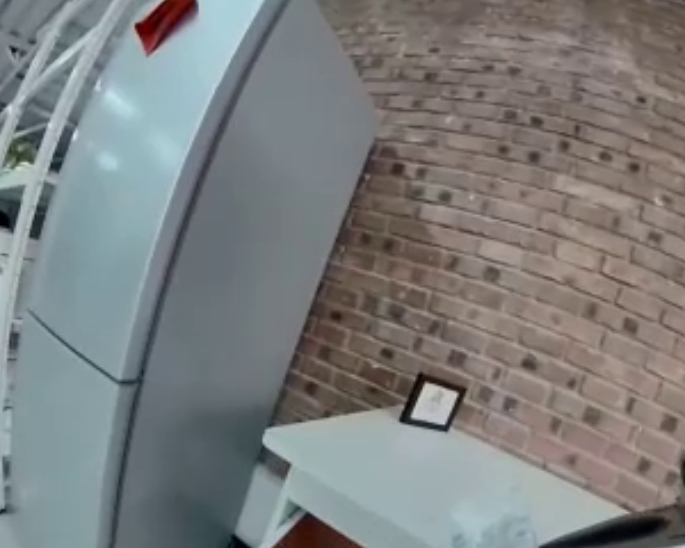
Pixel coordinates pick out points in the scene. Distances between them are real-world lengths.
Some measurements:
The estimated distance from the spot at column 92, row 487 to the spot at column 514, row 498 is 68.6 cm.
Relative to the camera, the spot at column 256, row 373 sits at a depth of 81.7 cm.
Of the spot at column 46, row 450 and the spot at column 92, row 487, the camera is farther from the spot at column 46, row 450.
